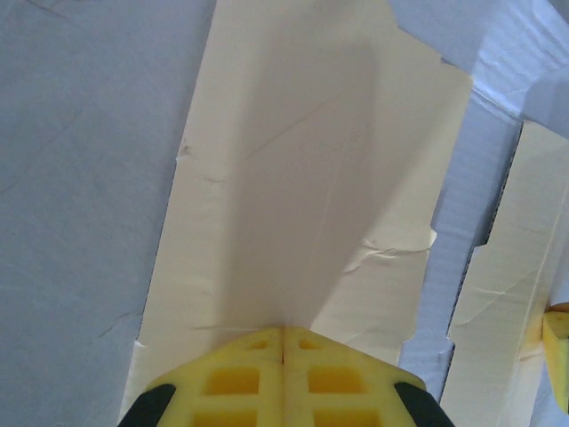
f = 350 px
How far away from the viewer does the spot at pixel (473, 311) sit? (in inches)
Its depth is about 5.1 inches.
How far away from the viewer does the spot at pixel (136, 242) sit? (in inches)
Its depth is about 2.8 inches.
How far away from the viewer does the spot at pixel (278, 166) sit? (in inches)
Its depth is about 3.2 inches.
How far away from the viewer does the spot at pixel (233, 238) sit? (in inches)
Its depth is about 3.1 inches.
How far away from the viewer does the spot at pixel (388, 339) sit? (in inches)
Its depth is about 4.3 inches.
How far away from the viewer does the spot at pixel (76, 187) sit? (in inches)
Its depth is about 2.6 inches.
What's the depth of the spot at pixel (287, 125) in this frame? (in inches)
3.2 inches or so.
